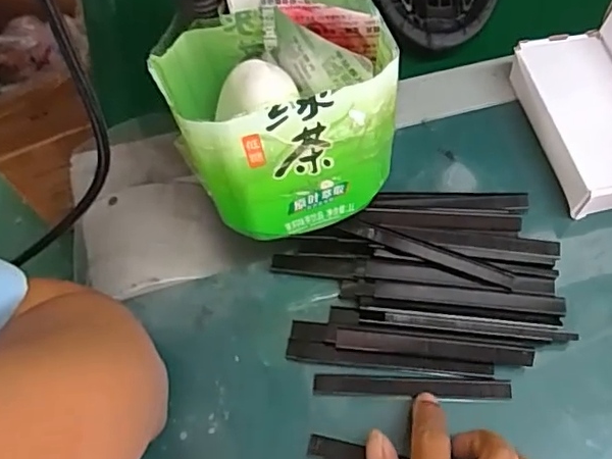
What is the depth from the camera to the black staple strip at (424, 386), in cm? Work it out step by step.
Opposite edges: (313, 384), (511, 391)
Real size parallel to the image plane ≈ 11.1 cm
Size in the image = √((511 − 313)² + (391 − 384)²) = 198 px
Focal length ≈ 580 px
Distance = focal length × real size ÷ size in the image = 580 × 11.1 ÷ 198 = 32.5 cm
